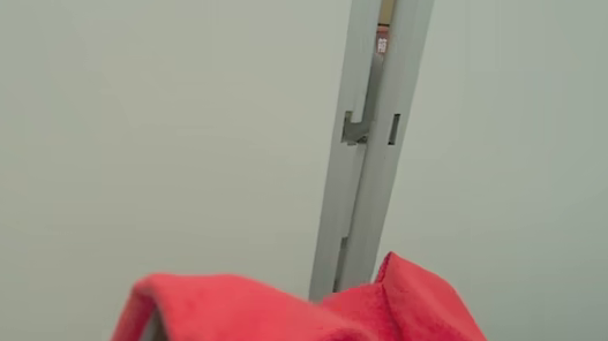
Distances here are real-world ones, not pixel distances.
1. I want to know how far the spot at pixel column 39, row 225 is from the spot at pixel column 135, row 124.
Measured in 3D, the distance from the spot at pixel column 39, row 225 to the spot at pixel column 135, row 124 is 15.6cm.
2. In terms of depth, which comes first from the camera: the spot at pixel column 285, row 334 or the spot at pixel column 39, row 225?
Comparing the spot at pixel column 285, row 334 with the spot at pixel column 39, row 225, the nearer to the camera is the spot at pixel column 285, row 334.
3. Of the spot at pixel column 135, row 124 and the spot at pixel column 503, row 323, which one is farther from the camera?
Between the spot at pixel column 135, row 124 and the spot at pixel column 503, row 323, the one that lies farther from the camera is the spot at pixel column 503, row 323.
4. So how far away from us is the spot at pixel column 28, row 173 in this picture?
The z-distance from the camera to the spot at pixel column 28, row 173 is 56.8cm.
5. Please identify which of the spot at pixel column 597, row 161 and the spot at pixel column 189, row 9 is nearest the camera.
Between the spot at pixel column 597, row 161 and the spot at pixel column 189, row 9, the one more in the foreground is the spot at pixel column 189, row 9.
